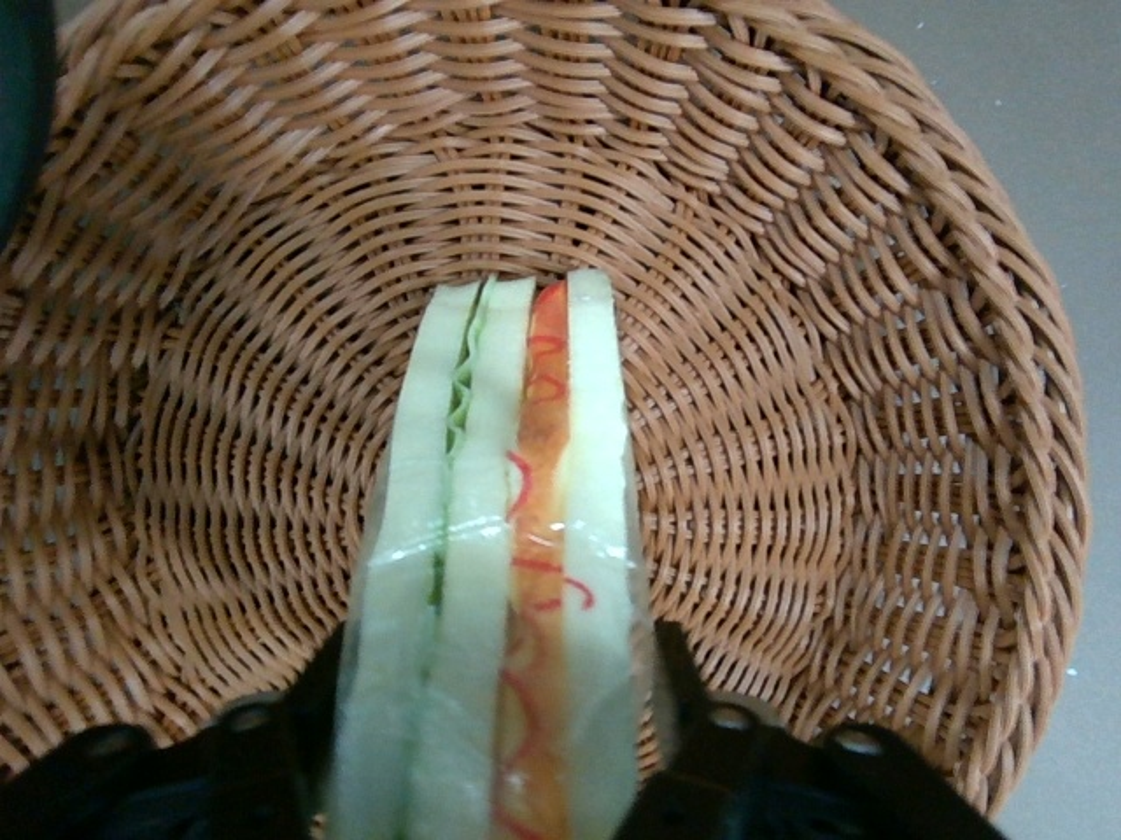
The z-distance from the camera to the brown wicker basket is 0.19 metres.
